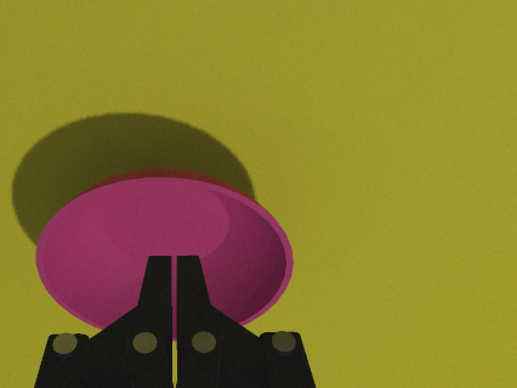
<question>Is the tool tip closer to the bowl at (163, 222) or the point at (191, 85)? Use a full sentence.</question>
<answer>Given the bowl and the point at (191, 85), the closer one to the gripper is the point at (191, 85).</answer>
